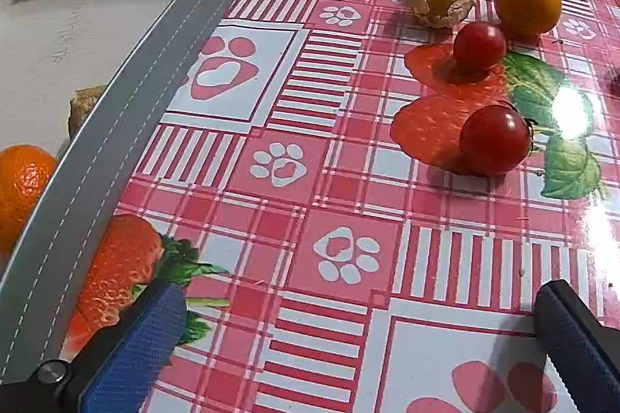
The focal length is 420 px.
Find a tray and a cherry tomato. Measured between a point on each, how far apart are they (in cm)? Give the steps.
Tray: at (64, 16), depth ~ 20.6 cm
Cherry tomato: at (493, 143), depth ~ 12.9 cm
Gap across the image ~ 24.2 cm
Depth gap = 20.6 - 12.9 = 7.7 cm
Distance = sqrt(gap across the image**2 + depth gap**2) = sqrt(24.2**2 + 7.7**2) = 25.4 cm
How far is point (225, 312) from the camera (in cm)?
11.1
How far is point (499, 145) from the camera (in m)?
0.128
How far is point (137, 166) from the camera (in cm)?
14.2
